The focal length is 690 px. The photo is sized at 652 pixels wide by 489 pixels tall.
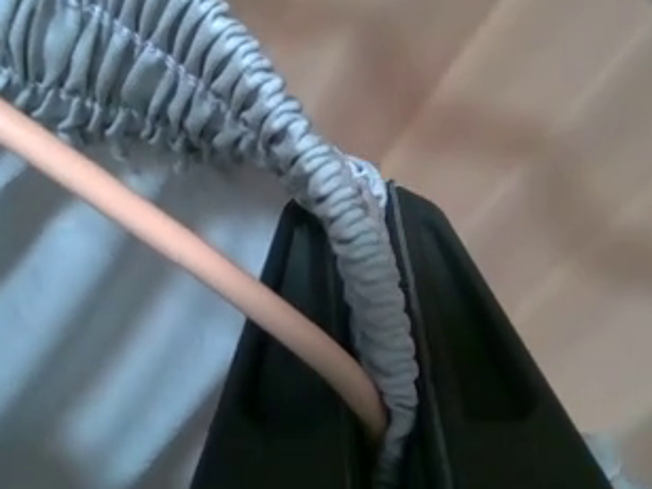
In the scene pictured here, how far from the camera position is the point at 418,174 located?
0.69m

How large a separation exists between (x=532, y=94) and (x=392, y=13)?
142 millimetres

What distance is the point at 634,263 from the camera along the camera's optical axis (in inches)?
25.70

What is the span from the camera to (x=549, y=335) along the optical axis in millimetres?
728

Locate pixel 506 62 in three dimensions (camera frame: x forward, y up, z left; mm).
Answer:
(600, 157, -156)

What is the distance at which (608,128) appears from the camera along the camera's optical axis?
603 mm

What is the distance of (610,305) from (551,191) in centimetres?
13.3

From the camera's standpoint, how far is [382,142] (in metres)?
0.69

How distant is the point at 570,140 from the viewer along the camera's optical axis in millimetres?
620

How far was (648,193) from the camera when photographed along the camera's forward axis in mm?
615

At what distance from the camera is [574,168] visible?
0.63 meters

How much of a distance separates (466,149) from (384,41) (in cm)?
12.7

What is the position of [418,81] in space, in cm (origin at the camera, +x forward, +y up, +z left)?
(63.5, 14.9, -8.4)

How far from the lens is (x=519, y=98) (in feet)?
2.02

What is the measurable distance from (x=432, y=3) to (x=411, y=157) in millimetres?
150

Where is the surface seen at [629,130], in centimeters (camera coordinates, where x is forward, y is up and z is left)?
(59.7, 9.8, -26.0)
